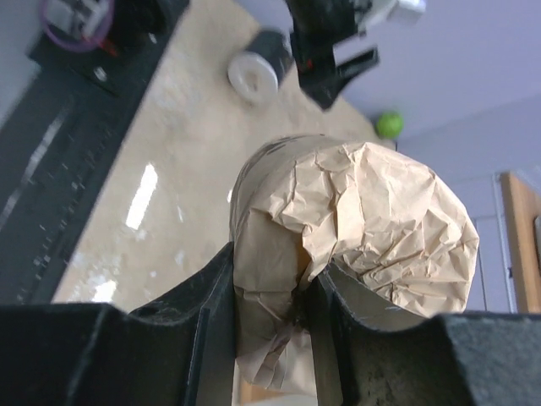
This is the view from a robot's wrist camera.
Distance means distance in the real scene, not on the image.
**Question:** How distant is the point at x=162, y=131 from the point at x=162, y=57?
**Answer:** Approximately 13.3 cm.

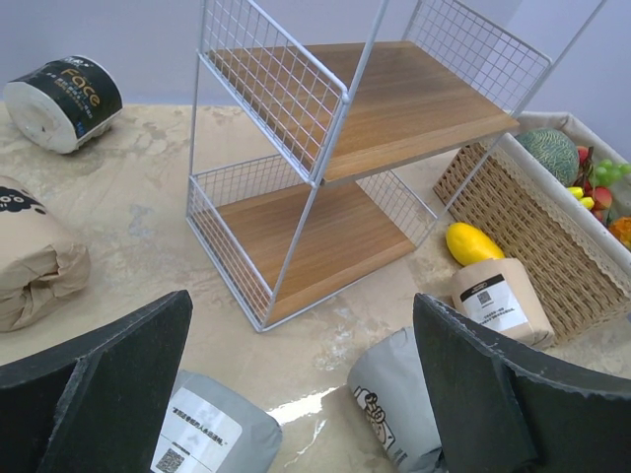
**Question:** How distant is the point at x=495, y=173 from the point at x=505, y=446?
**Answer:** Approximately 61.1 cm.

